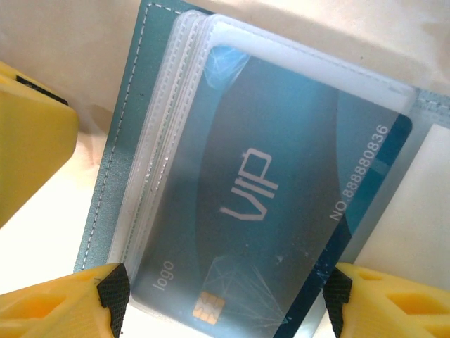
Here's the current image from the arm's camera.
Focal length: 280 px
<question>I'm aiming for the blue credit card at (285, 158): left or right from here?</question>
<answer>I'm going with right.</answer>
